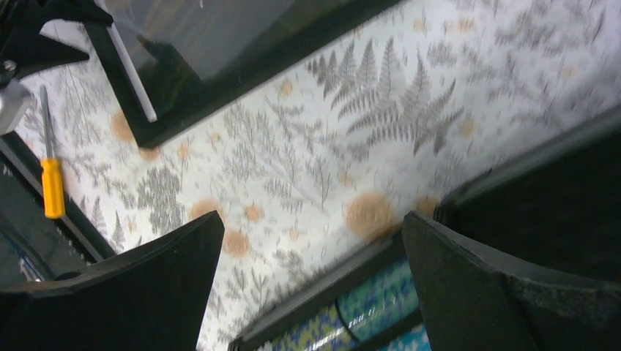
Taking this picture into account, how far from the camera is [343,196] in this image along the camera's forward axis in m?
0.312

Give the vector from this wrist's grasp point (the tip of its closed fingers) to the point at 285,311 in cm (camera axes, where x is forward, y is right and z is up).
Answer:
(12.8, -2.4, -9.8)

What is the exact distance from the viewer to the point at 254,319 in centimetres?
32.9

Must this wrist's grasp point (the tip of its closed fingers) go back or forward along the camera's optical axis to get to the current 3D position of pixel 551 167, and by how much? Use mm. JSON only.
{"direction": "forward", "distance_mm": 37}

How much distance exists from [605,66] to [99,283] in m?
0.380

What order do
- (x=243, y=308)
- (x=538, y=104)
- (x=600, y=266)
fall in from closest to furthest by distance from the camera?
(x=600, y=266), (x=538, y=104), (x=243, y=308)

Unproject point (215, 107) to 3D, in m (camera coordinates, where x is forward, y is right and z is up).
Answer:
(0.335, -0.104, 0.076)

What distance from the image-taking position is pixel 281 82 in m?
0.325

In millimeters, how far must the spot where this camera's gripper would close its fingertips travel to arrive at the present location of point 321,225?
169

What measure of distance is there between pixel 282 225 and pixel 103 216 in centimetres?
21.6

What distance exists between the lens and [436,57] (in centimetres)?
29.7

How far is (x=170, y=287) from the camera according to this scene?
0.096 meters

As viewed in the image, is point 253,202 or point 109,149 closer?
point 253,202

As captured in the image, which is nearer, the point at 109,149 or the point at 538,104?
the point at 538,104

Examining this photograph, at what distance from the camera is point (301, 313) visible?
0.264m

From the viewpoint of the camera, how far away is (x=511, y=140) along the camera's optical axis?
0.284 metres

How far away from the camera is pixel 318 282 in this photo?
300 millimetres

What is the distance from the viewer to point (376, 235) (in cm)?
30.6

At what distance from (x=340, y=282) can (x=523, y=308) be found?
208 mm

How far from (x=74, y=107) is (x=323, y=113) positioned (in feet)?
0.988

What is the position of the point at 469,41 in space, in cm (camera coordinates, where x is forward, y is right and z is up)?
(29.1, 14.5, 12.8)

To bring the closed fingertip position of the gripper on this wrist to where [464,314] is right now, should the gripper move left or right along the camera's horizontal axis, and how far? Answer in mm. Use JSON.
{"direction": "right", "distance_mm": 43}

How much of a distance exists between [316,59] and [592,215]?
254 millimetres

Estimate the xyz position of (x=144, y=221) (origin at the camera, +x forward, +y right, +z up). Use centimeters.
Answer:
(35.4, -19.0, -4.8)

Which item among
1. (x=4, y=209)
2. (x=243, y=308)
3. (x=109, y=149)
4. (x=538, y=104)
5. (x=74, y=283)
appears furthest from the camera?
(x=4, y=209)

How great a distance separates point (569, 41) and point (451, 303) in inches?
11.90
